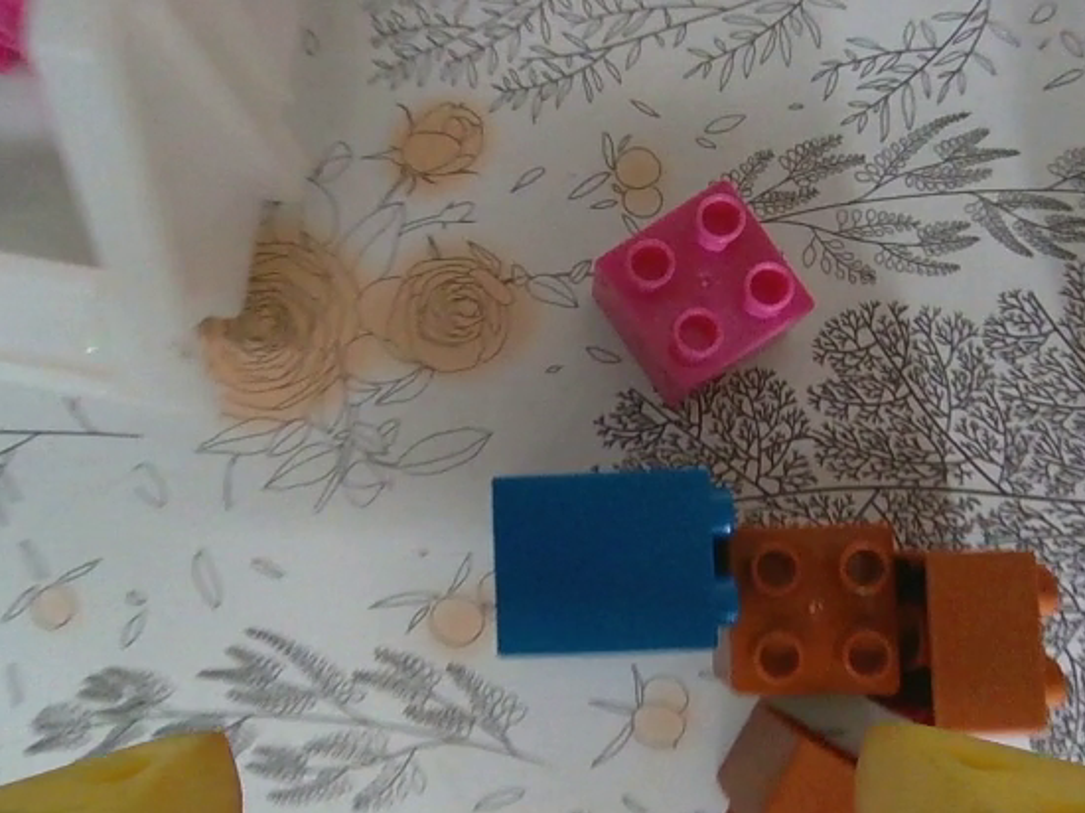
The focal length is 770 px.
1. If the orange-brown brick at [811, 606] were pulled directly toward the blue brick at [608, 561], would it move to the right or left in the image?
left
2. From the camera's viewpoint, would 'go left of the orange-brown brick at [811, 606]' be a good hint for finding the blue brick at [608, 561]?
yes
3. If the photo were rotated 90 degrees clockwise, which would be further left: the blue brick at [608, 561] or the pink brick at [701, 291]?
the blue brick
